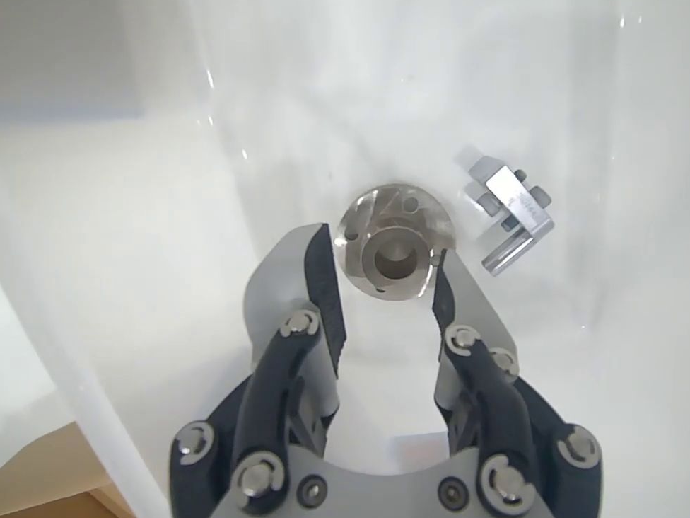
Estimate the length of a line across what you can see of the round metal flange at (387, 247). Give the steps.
Physical size ≈ 5.1 cm
Edges: (360, 288), (425, 191)
Size in pixels = √((425 - 360)² + (288 - 191)²) = 117 px
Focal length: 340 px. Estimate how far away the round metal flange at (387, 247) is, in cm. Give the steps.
Distance = focal length · physical size / size in pixels = 340 · 5.1 / 117 = 14.8 cm
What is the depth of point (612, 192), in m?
0.153
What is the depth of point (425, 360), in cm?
18.8
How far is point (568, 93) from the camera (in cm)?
13.9
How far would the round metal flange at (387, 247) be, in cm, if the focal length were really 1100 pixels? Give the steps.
Distance = focal length · physical size / size in pixels = 1100 · 5.1 / 117 = 47.9 cm
